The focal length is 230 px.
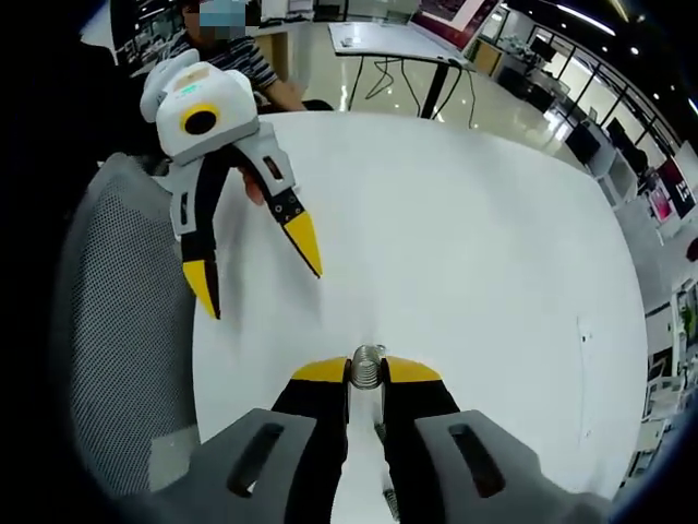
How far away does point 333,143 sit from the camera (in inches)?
13.64

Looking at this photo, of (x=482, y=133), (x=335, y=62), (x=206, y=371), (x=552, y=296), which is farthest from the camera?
(x=335, y=62)

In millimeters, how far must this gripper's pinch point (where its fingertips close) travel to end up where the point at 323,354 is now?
104

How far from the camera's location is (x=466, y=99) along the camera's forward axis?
2.19m

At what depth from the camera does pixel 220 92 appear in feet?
0.30

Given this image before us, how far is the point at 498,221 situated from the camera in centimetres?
31.5

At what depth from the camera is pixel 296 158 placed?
0.33 m

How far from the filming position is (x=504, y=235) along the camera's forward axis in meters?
0.30

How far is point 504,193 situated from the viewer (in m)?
0.35

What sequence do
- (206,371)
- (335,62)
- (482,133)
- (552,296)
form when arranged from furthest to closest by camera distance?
(335,62) → (482,133) → (552,296) → (206,371)

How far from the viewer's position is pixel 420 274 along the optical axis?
0.865ft

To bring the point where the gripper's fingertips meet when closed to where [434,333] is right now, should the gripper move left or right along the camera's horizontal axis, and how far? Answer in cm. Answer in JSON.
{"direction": "right", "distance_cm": 8.0}

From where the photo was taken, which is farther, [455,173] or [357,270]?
[455,173]

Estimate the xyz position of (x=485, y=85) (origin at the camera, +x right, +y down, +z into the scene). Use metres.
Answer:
(2.222, -3.005, 2.703)

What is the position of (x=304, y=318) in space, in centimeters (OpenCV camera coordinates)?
(-5.5, 6.2, 22.9)

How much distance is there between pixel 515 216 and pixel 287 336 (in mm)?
388

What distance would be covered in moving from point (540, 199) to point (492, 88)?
4.17 m

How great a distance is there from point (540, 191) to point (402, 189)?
0.34 metres

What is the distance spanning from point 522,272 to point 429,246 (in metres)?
0.16

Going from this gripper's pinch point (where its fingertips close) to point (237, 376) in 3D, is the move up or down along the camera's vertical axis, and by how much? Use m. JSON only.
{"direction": "down", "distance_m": 0.060}

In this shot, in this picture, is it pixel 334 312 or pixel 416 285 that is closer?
pixel 334 312

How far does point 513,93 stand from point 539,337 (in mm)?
4929

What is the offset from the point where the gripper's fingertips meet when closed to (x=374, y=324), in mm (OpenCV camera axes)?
(13, 7, 108)

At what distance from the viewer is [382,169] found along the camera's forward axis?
33.0 cm

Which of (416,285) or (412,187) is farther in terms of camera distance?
(412,187)

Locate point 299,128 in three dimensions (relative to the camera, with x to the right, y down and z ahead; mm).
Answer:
(-106, -234, 360)

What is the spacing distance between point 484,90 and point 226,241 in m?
4.18
